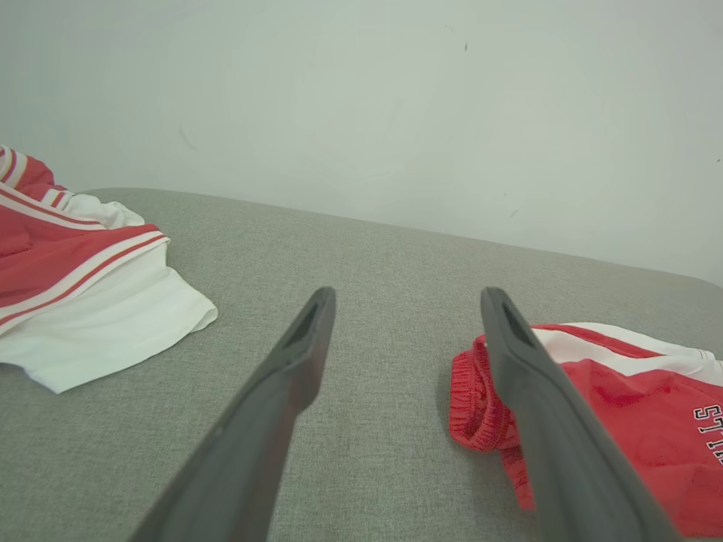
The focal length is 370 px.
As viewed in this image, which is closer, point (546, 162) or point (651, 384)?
point (651, 384)

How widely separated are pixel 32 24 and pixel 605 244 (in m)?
1.015

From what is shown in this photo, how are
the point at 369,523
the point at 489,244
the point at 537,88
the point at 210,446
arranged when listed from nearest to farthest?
the point at 210,446
the point at 369,523
the point at 489,244
the point at 537,88

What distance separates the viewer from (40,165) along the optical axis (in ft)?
1.088

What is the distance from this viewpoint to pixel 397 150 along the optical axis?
0.602m

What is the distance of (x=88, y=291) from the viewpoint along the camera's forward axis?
0.270 m

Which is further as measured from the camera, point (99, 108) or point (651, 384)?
point (99, 108)

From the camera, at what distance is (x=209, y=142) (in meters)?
0.588

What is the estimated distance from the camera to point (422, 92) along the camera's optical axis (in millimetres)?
558

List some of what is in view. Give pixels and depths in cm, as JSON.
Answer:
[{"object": "garment", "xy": [645, 421], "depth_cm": 24.9}]

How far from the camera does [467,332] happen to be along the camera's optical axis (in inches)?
12.20

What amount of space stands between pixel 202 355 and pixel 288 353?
195 millimetres

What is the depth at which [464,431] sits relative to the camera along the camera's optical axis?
22.5 cm

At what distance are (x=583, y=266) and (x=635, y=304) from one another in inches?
3.49

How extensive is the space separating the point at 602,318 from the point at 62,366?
1.495ft

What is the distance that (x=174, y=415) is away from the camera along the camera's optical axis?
0.219 metres

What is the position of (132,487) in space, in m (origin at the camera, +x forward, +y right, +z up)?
(0.190, -0.111, -0.106)

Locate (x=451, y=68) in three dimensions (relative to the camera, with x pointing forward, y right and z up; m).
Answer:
(0.540, 0.137, 0.312)
